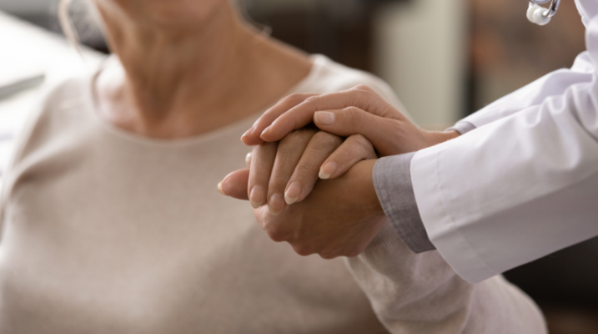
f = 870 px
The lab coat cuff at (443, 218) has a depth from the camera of 763 millimetres.
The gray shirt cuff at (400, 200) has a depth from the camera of 784 millimetres.
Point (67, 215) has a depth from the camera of 1160 millimetres.
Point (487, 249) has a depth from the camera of 766 millimetres.
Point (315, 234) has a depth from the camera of 837 millimetres.
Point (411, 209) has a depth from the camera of 787 millimetres.
